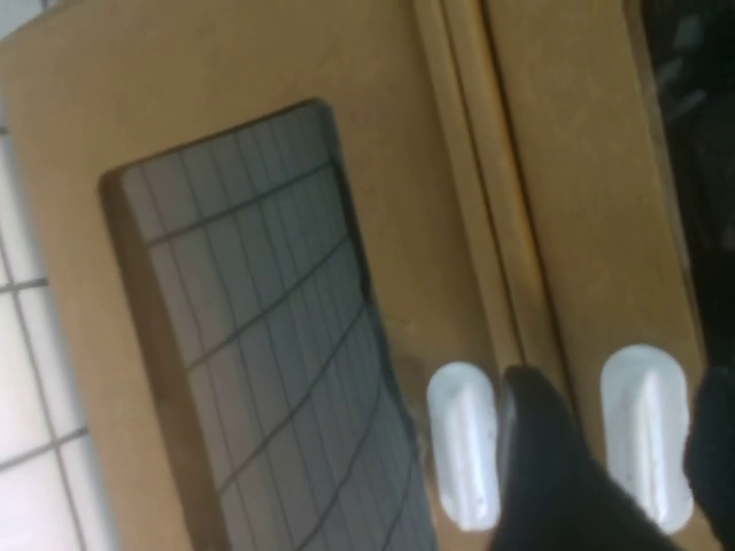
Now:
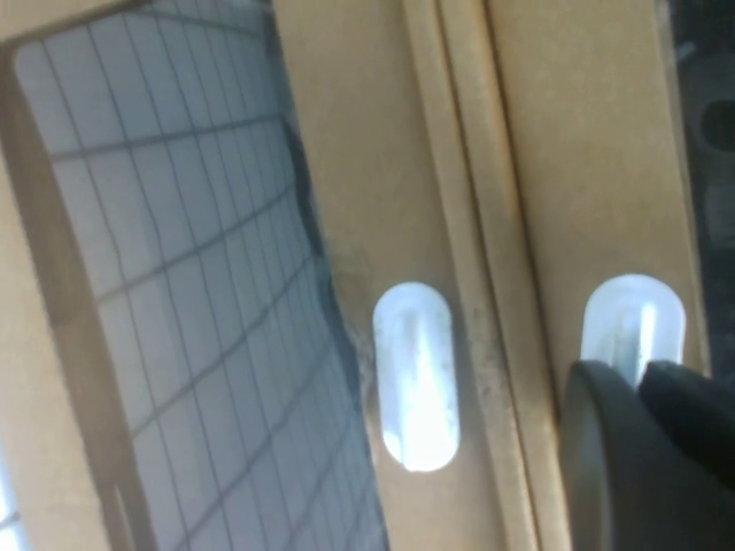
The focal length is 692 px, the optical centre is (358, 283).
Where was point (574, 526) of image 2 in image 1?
on the gripper
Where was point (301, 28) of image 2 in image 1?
[360, 159]
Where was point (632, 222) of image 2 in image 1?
[642, 310]
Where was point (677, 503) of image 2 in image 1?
on the gripper
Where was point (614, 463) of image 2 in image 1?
on the gripper
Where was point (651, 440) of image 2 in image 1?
on the gripper
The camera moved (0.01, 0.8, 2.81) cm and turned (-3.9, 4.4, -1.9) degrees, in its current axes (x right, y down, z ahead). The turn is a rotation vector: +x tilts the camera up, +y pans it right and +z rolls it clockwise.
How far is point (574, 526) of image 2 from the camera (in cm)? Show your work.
In image 1: it moves with the camera, so can't triangulate
Estimated depth ≈ 11.2 cm
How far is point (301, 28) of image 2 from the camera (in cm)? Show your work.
In image 1: (360, 159)
Lens distortion: small
Corrected for the turn = (360, 159) rotated by (3.9, -4.4, 1.9) degrees = (311, 109)
Disparity in y = 109 − 28 = 81 px
Pixels from centre = 109 − 283 = -174 px
Depth = (focal length × move down − pixels from centre × move ahead) / disparity = (692 × 0.8 − (-174) × 2.81) / 81 = (553.6 − (-488.94)) / 81 = 1042.54 / 81 = 12.9 cm
